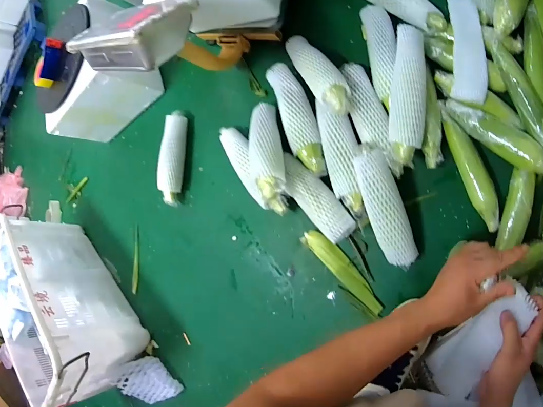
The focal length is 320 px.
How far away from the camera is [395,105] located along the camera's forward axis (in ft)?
1.670

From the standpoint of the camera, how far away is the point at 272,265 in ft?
2.364

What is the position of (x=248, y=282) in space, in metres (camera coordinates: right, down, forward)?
(-0.050, 0.190, 0.744)

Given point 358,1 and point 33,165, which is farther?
point 33,165

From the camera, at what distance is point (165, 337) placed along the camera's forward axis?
0.864 m

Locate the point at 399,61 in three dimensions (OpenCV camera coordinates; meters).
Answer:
(0.247, -0.242, 0.497)

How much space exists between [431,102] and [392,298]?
0.370 metres

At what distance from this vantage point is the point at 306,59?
2.021 ft

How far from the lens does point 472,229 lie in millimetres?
522

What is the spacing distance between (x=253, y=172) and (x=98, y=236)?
77.4 centimetres

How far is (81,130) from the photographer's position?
2.823 feet

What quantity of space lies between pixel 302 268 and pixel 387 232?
0.220 m

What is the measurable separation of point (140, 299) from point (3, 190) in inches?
55.67

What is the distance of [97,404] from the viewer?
1.075 metres

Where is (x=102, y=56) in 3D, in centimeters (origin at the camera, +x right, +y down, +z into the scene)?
(-28.5, -26.2, 45.3)

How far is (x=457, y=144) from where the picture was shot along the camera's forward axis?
50.0 centimetres

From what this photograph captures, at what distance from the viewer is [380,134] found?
55.2 cm

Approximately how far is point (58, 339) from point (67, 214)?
0.741m

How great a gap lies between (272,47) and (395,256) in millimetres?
542
